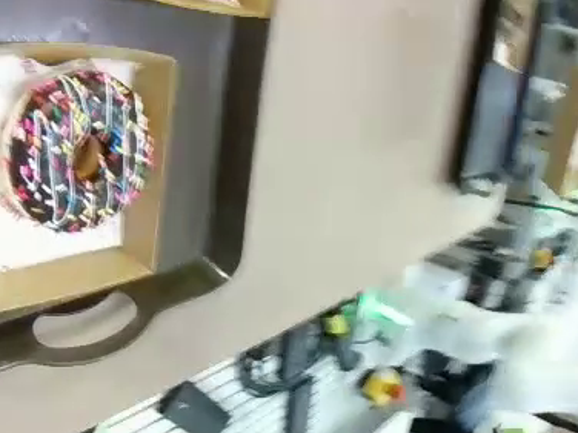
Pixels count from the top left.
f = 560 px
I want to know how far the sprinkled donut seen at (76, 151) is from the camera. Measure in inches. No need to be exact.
12 in

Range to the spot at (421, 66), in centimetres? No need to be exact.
66 cm

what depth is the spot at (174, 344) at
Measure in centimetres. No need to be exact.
46 cm

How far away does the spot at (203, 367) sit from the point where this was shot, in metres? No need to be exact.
0.50 m

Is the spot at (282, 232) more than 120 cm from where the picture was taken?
no

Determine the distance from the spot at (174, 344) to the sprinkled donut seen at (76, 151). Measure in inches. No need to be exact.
9 in

